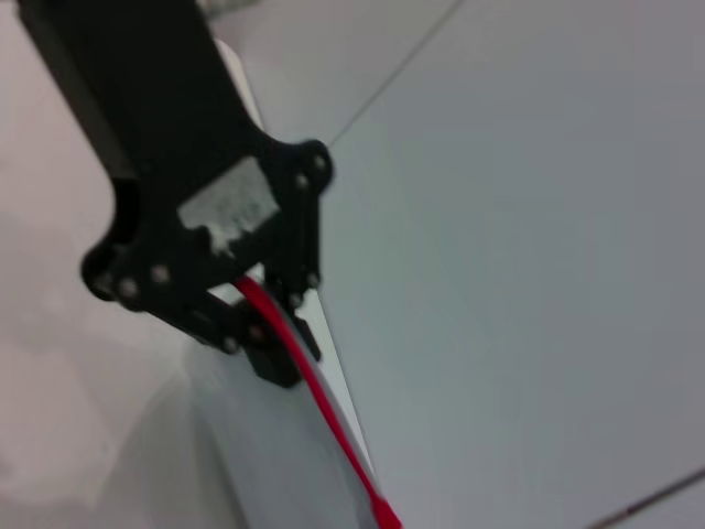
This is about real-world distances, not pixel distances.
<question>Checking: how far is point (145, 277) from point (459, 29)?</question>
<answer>40.3 centimetres</answer>
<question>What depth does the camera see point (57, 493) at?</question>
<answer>34.1 centimetres</answer>
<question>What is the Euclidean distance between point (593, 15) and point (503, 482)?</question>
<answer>30.8 centimetres</answer>
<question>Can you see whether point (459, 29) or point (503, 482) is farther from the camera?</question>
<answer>point (459, 29)</answer>
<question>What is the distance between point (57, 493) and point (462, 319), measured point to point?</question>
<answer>27.4 centimetres</answer>
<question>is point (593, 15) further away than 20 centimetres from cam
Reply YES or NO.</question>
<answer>YES</answer>
